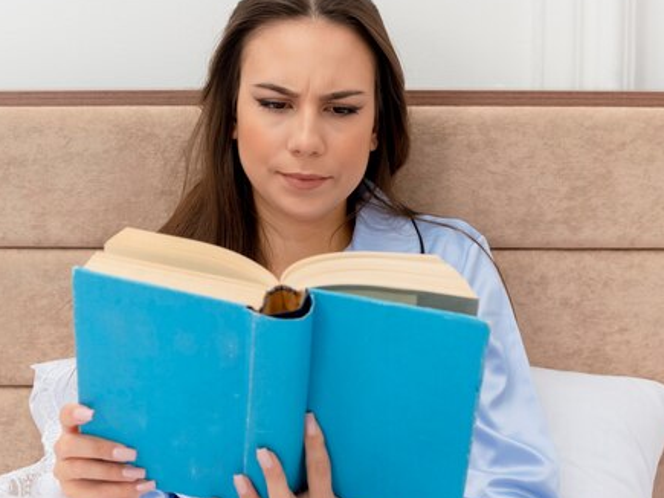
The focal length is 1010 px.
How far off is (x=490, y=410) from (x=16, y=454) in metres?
0.79

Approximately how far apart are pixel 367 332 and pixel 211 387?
149 mm

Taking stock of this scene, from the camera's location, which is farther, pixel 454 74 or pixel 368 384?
pixel 454 74

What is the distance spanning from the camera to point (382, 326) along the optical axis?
2.91 feet

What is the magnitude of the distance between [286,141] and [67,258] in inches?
19.0

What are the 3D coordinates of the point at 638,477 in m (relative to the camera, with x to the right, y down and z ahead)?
(0.44, 0.33, 1.45)

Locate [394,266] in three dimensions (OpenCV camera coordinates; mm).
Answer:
(57, 16, 918)

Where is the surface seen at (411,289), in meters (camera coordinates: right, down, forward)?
(0.07, 0.04, 0.90)

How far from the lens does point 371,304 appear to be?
0.88 metres

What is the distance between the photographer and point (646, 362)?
62.3 inches

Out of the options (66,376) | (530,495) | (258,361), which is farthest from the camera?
(66,376)

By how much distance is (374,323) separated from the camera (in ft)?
2.90

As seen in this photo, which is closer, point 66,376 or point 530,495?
point 530,495

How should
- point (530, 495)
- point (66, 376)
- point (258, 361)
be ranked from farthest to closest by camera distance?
point (66, 376) > point (530, 495) > point (258, 361)

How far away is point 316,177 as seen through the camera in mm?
1353

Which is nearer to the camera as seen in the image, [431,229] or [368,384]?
[368,384]

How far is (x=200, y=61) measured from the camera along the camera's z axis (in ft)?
5.69

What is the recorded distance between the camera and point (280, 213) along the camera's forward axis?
1.50 metres

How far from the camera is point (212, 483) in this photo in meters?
0.97

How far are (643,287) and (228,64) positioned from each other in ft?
2.38

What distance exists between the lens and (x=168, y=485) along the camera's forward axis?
983 millimetres

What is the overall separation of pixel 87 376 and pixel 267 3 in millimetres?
652

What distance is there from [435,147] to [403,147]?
8 centimetres
